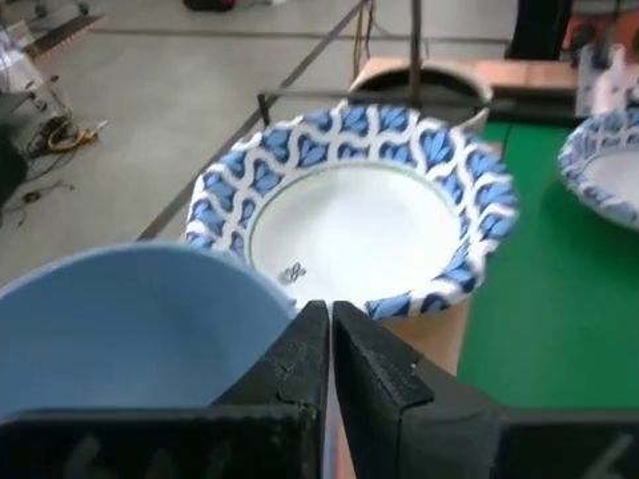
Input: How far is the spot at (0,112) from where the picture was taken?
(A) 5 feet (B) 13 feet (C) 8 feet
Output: C
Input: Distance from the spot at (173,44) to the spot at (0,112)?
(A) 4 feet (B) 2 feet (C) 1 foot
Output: A
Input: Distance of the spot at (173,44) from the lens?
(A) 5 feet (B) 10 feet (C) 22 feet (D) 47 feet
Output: B
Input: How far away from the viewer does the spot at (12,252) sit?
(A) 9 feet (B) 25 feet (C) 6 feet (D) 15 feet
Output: C
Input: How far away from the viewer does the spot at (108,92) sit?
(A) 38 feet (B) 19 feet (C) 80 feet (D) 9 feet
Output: D
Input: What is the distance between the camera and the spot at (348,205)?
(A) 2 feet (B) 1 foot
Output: B
